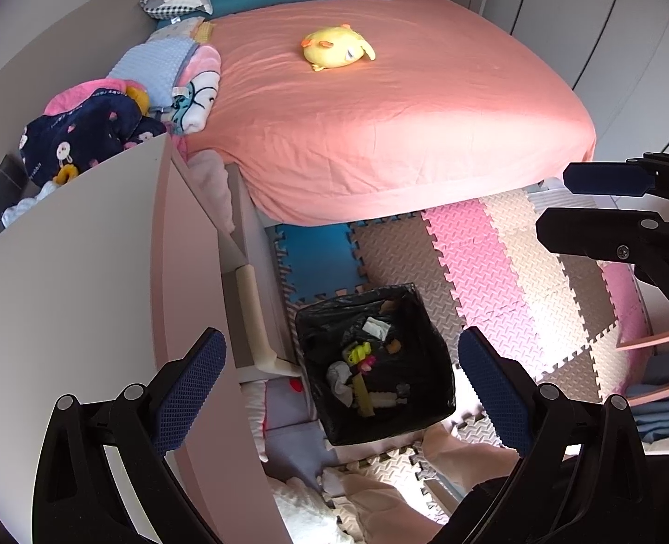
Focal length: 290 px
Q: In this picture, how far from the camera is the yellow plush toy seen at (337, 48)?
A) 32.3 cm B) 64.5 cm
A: B)
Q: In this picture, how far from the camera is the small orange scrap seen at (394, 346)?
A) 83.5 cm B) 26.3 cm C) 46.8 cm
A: A)
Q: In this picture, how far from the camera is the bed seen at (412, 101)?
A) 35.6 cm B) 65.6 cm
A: B)
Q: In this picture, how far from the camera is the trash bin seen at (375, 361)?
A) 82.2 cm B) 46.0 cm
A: A)
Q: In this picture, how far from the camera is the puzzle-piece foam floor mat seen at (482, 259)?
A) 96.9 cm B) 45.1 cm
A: A)
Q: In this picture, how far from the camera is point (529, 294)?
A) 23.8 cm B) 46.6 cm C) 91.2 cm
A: C)
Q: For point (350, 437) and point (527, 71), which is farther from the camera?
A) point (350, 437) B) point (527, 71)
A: B)
